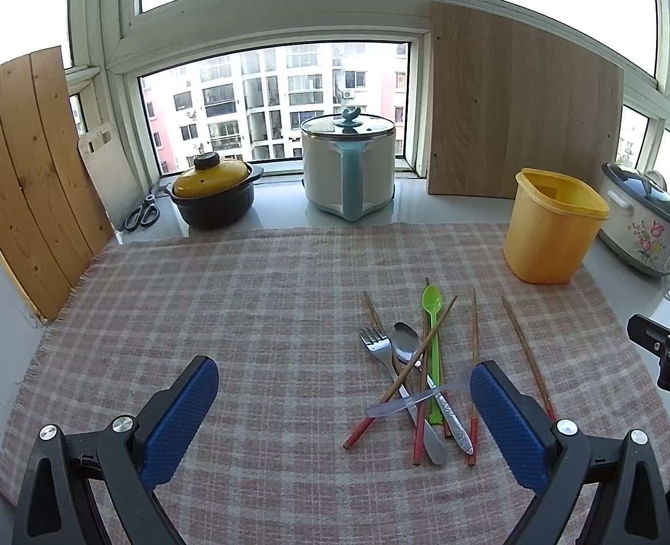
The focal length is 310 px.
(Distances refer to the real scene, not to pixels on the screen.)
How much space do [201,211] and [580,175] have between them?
0.843 meters

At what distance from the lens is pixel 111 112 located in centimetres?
48.6

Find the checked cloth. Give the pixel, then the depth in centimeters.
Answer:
(241,308), 37.7 centimeters

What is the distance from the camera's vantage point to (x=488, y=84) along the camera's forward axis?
0.460 metres

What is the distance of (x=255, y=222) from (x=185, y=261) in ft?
0.483

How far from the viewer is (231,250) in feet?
1.534

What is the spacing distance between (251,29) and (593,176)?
85.1cm

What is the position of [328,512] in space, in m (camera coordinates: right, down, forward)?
(-0.006, 0.200, 0.198)

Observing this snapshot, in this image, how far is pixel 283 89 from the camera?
1.905ft

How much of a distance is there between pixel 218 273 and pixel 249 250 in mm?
64

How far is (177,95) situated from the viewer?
0.563m

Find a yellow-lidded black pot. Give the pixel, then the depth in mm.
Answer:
[215, 199], 475 mm

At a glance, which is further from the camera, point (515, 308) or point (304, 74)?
point (304, 74)

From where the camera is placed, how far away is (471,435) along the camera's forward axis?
0.785ft

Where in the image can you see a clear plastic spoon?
(410, 400)

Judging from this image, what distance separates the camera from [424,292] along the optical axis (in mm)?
367

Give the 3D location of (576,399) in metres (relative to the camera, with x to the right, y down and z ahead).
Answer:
(0.275, 0.145, 0.243)

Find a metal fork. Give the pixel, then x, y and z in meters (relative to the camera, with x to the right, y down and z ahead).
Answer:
[376, 345], at (0.043, 0.077, 0.312)

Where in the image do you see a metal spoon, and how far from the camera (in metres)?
(407, 343), 0.322 metres

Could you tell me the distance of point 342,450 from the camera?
9.56 inches

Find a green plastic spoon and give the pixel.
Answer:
[432, 328]

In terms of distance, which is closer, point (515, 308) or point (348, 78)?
point (515, 308)

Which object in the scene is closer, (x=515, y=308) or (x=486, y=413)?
(x=486, y=413)
